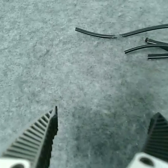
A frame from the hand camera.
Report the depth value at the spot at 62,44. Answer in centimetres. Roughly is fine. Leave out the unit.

21

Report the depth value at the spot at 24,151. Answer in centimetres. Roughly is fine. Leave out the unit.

8

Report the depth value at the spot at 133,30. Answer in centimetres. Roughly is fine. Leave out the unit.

21

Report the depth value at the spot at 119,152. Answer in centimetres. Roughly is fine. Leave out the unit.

16

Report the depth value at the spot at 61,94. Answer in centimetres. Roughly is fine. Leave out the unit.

18

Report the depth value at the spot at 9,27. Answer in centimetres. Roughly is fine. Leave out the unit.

22

